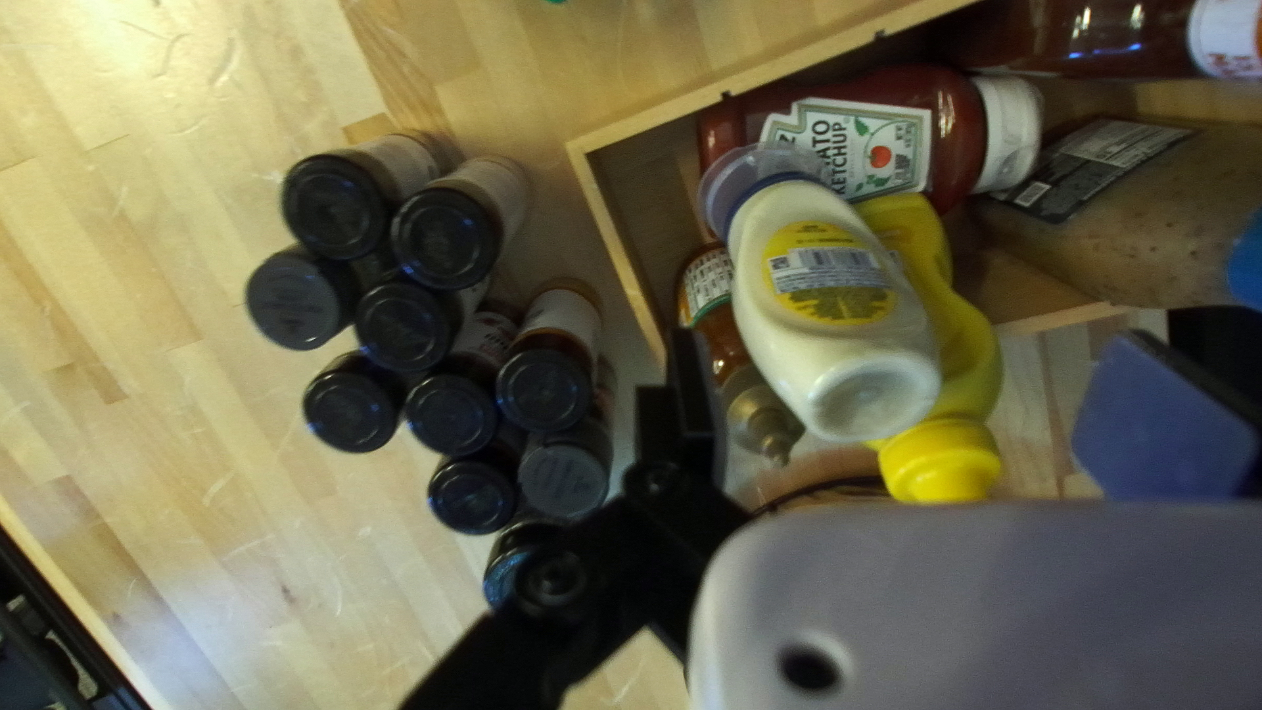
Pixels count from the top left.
Question: If the picture loses rows of pixels from its top, does the ketchup bottle @ [917, 129] outlast the spice jar @ [545, 375]?
Answer: No

Question: Numbering the items starting from the image's left edge, which gets number 1, the spice jar @ [545, 375] or the black-lidded jar @ [352, 398]?
Answer: The black-lidded jar

Question: Using column numbers that increase to the right, is the column of the ketchup bottle @ [917, 129] the smaller number compared with the spice jar @ [545, 375]?
Answer: No

Question: Slicing the image top to bottom at a point between the black-lidded jar @ [352, 398] and the ketchup bottle @ [917, 129], would the black-lidded jar @ [352, 398] be in the left or right half?
Answer: Left

